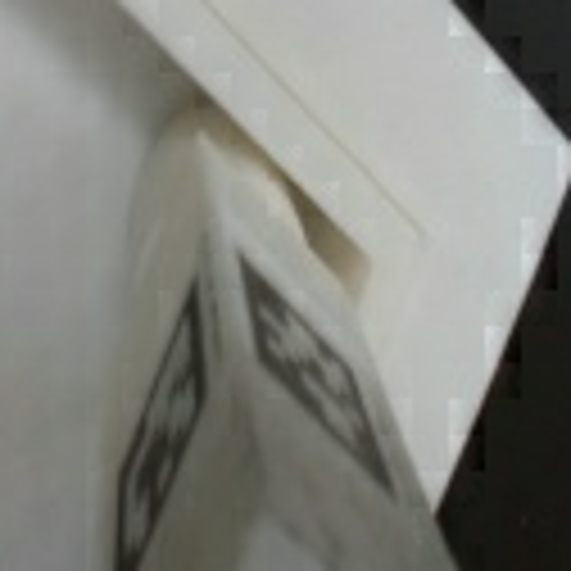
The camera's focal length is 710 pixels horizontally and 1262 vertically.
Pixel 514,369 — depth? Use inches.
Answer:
approx. 6.8 inches
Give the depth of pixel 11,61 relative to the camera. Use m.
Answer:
approx. 0.136 meters
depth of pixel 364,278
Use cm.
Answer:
approx. 13.1 centimeters
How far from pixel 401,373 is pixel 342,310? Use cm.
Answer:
approx. 2.1 centimeters
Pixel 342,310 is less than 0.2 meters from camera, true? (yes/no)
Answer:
yes
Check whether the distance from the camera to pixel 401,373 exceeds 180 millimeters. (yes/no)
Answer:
no
